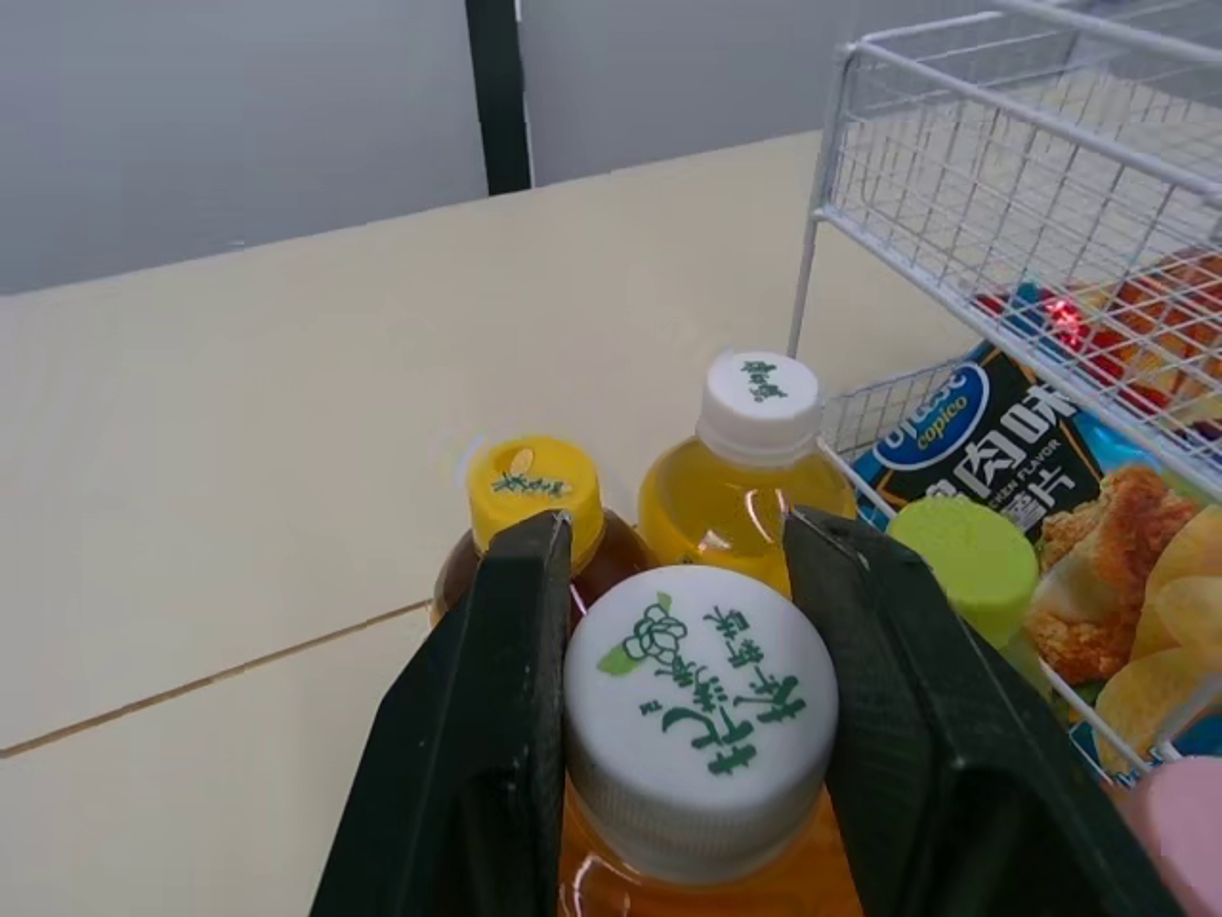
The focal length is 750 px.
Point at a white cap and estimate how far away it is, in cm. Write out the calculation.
Pixel: (760, 409)
Edges: (702, 400), (819, 418)
Apparent size = sqrt((819 - 702)^2 + (418 - 400)^2) = 118 px
Physical size: about 2.9 cm
Distance from the camera = focal length * physical size / apparent size = 750 * 2.9 / 118 = 18.4 cm
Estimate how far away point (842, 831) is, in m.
0.08
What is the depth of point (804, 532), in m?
0.09
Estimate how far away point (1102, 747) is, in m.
0.23
